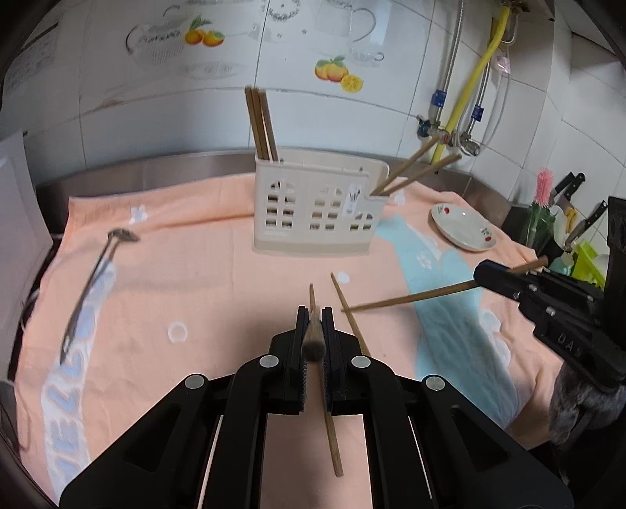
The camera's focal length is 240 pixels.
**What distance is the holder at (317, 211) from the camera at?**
Close to 32.3 centimeters.

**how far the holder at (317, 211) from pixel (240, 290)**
The distance is about 14.6 centimeters.

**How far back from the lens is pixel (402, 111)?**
I'd estimate 43.1 centimeters.

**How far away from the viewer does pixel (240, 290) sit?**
Roughly 29.5 centimeters.

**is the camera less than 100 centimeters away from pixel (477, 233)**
Yes

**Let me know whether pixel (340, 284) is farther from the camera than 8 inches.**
Yes

